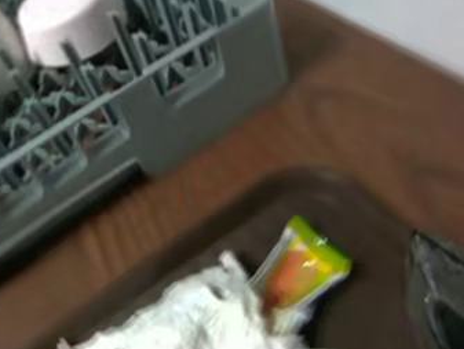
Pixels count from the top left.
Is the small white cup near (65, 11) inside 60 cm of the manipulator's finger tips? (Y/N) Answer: Y
